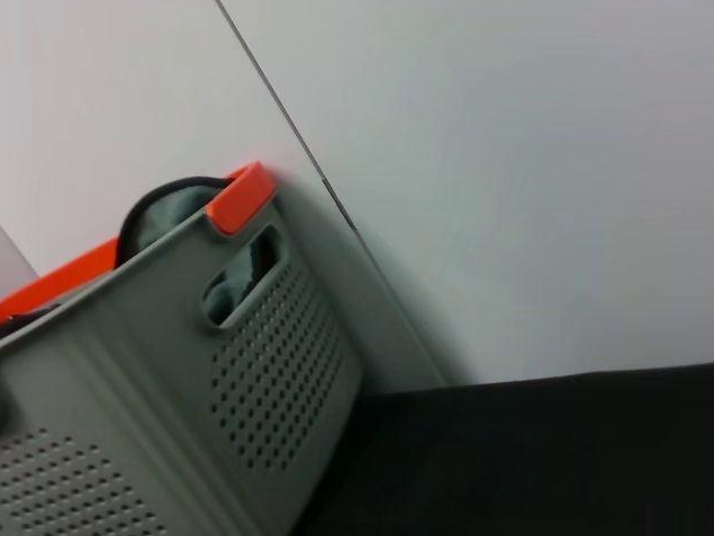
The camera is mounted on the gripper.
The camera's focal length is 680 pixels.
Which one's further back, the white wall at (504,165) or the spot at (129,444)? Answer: white wall at (504,165)
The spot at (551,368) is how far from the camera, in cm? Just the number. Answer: 52.1
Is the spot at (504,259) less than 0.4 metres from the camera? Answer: no
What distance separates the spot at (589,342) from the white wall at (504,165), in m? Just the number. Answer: 0.146
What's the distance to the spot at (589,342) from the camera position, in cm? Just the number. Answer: 49.9
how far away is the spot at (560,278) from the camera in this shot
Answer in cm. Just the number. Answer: 48.5
